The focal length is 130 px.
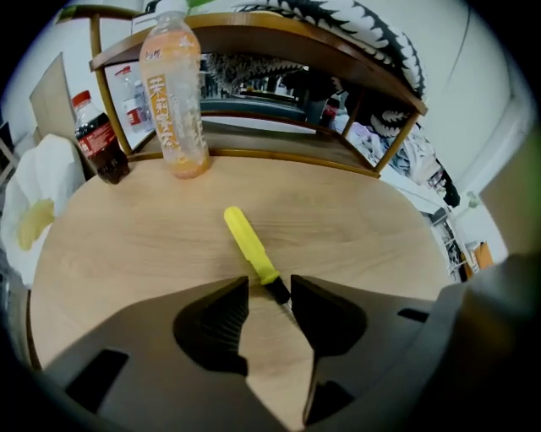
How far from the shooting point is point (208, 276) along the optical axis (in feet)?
0.35

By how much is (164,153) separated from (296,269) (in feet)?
0.70

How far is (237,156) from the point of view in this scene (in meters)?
0.22

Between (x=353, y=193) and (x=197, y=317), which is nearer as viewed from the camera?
(x=197, y=317)

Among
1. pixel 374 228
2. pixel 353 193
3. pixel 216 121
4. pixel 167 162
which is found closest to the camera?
pixel 167 162

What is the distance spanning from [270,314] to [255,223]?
0.10 meters

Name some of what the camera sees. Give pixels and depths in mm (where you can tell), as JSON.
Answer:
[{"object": "oval wooden table", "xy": [128, 245]}, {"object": "yellow-handled screwdriver", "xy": [247, 245], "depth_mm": 116}]

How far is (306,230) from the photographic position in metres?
0.15

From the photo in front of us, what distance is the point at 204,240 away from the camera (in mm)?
125

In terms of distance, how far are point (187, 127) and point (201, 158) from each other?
48 millimetres

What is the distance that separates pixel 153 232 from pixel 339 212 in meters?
0.25

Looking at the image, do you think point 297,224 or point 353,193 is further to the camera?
point 353,193

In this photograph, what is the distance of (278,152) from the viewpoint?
237 mm

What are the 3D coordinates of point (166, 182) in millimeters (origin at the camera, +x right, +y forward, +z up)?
(-153, 158, 50)

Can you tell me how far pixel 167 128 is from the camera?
0.10 meters

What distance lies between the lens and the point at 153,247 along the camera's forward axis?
10.7 cm

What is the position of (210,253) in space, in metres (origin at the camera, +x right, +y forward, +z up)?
(-0.059, 0.119, -0.037)

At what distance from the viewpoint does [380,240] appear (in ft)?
0.55
